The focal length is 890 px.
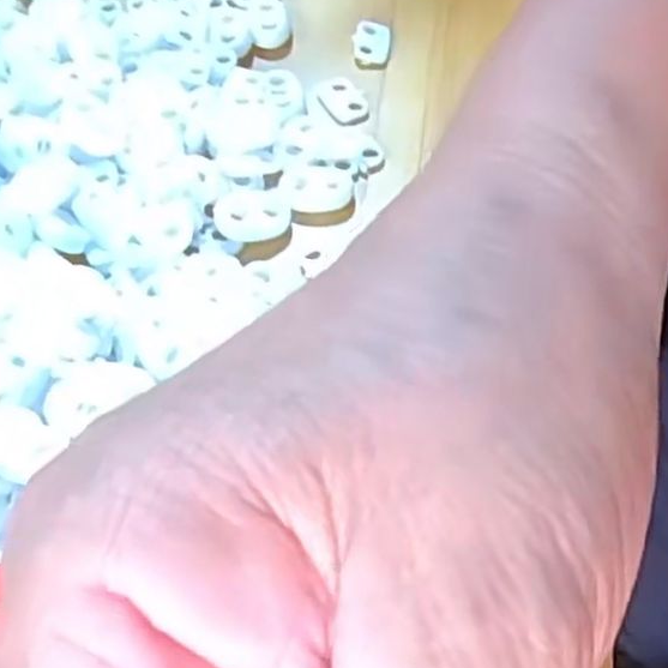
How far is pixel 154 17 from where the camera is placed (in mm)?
302

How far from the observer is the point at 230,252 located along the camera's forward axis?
0.25 m

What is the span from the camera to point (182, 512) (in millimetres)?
88

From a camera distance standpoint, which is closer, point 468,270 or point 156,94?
point 468,270

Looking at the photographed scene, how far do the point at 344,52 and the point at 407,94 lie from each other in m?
0.03

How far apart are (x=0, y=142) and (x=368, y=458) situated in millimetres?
206

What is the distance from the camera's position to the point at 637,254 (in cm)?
11.9

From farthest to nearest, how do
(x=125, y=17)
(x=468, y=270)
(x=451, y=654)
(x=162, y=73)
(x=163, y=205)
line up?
(x=125, y=17) > (x=162, y=73) > (x=163, y=205) > (x=468, y=270) > (x=451, y=654)

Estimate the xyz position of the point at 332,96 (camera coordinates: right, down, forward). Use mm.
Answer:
(0, -78, 286)

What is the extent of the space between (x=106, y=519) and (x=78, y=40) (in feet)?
0.74

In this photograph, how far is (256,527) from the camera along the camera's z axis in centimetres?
8.9

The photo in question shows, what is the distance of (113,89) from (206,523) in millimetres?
211

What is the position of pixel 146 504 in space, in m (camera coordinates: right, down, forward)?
(-0.018, 0.016, 0.088)

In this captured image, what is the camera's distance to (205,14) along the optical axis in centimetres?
30.1

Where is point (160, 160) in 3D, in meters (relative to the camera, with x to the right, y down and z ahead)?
(-0.051, -0.051, 0.258)

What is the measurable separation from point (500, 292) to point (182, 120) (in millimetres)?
184

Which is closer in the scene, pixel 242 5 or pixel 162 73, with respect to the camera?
pixel 162 73

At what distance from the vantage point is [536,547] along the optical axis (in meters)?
0.09

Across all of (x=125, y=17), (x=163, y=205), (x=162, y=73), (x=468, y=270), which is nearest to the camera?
(x=468, y=270)

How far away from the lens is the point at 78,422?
0.690 ft

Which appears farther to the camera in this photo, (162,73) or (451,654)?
(162,73)

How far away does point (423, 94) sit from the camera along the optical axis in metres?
0.29
